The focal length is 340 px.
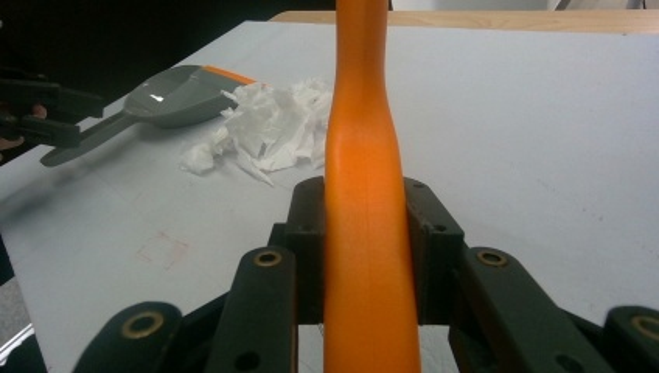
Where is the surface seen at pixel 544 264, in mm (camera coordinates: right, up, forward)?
(121, -44, 188)

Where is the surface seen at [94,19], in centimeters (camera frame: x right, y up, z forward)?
(-55.6, 39.5, 79.3)

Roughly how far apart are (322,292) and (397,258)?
0.063 ft

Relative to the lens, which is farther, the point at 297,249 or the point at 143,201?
the point at 143,201

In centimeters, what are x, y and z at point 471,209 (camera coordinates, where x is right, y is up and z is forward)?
(9.6, -1.5, 22.7)

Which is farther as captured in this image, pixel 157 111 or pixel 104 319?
pixel 157 111

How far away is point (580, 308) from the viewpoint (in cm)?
16.9

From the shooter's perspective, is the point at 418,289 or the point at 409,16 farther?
the point at 409,16

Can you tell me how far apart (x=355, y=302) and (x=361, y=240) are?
15mm

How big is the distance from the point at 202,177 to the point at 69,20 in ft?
2.557

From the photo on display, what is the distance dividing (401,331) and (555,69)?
33.4 cm

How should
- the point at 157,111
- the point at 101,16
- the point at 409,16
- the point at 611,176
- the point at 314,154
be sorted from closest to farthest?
the point at 611,176, the point at 314,154, the point at 157,111, the point at 409,16, the point at 101,16

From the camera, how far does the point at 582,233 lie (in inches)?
7.69

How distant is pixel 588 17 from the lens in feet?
1.250

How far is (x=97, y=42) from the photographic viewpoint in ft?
2.703

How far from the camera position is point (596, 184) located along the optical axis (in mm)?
215

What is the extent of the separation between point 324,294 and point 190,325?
0.029 metres

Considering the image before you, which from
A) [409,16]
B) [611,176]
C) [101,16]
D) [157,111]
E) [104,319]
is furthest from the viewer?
[101,16]

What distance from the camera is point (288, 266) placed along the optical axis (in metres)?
0.068

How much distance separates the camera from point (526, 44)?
34.8 centimetres

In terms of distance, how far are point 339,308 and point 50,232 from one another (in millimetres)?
379

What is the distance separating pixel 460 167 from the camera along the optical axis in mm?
255

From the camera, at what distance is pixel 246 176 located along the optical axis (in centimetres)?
31.4
